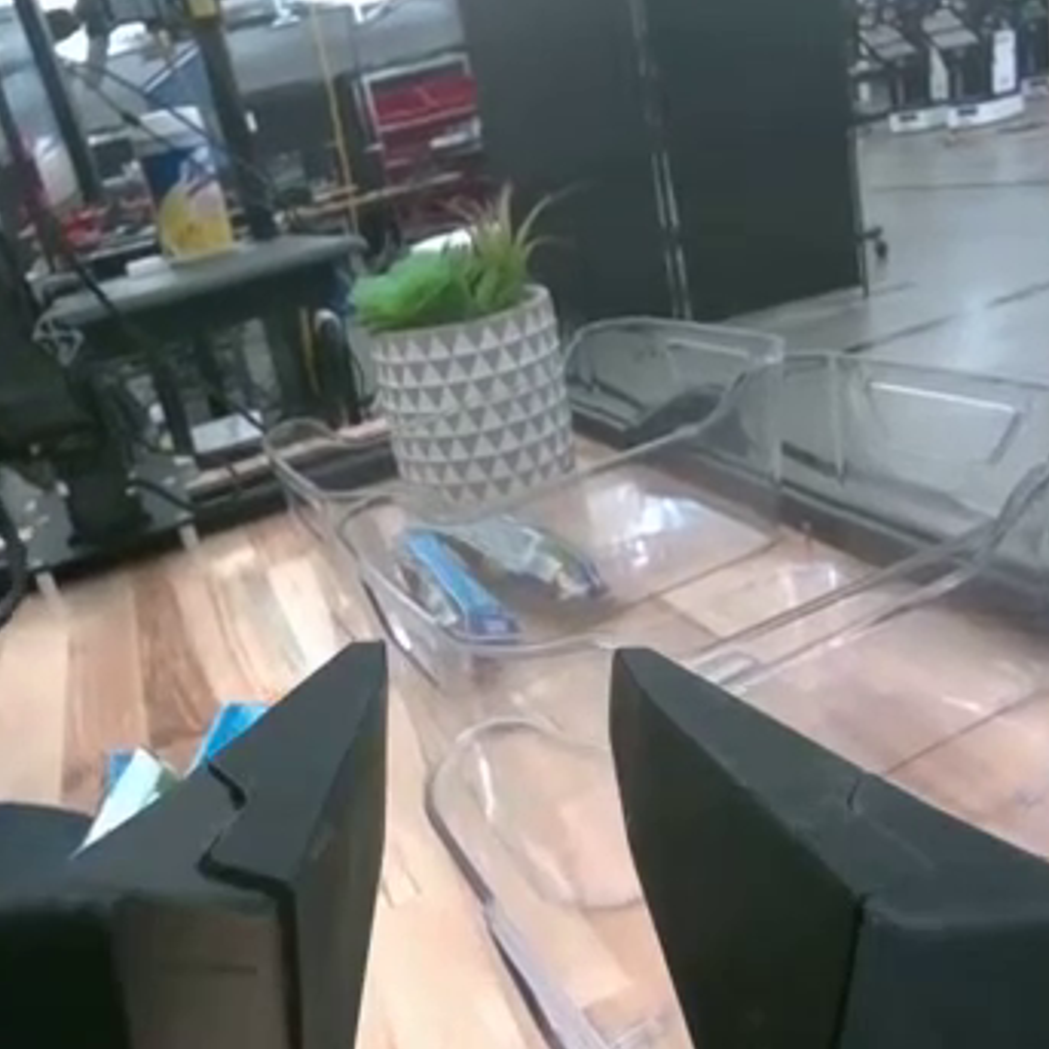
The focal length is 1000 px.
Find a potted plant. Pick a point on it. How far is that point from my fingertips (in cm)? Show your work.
Where the fingertips would meet: at (500, 676), depth ≈ 10.9 cm
Potted plant: at (454, 310), depth ≈ 66.1 cm
Forward = object depth − fingertip depth = 66.1 − 10.9 = 55.2 cm
Right of the fingertips ≈ 2.3 cm
Down from the fingertips ≈ -14.8 cm
Straight-line distance = √(forward² + right² + down²) = √(55.2² + 2.3² + (-14.8)²) = 57.2 cm
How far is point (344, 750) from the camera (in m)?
0.078
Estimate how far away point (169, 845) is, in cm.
6.3
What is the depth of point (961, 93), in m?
4.475
